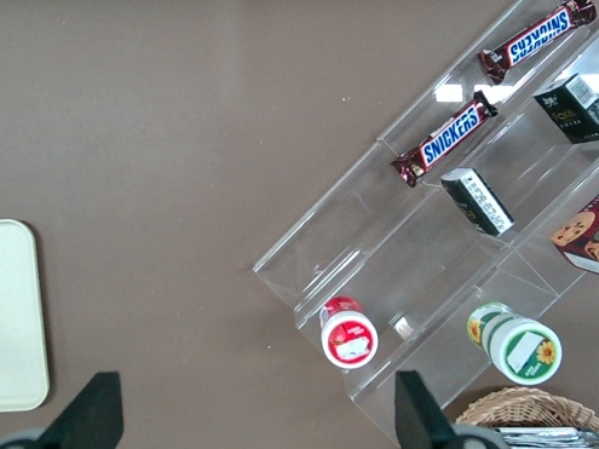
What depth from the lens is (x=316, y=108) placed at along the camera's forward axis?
609 millimetres

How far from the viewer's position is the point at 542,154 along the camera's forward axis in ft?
2.00

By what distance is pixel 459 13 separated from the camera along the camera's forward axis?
0.60 meters

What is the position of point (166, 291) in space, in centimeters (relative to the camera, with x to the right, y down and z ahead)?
(-17.4, 8.7, 62.7)

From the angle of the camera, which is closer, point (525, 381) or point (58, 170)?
point (525, 381)

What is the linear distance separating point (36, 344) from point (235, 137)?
373 mm

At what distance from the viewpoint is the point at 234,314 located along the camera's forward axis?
0.63m

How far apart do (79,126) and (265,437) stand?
47.3 cm

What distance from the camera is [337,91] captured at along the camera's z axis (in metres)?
0.61

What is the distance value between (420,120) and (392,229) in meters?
0.14

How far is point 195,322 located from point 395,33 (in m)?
0.45

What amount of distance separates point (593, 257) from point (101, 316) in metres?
0.56

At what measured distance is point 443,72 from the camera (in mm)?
610

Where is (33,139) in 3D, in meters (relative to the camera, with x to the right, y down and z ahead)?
(-0.337, -0.107, 0.603)

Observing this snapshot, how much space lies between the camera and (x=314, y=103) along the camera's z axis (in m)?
0.61

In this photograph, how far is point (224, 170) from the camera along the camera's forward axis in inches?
24.12

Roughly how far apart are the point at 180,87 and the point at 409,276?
379mm

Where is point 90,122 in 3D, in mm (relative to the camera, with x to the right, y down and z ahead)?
(-265, -129, 602)

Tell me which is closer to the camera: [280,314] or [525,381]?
[525,381]

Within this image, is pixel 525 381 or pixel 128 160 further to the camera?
pixel 128 160

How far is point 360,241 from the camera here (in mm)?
624
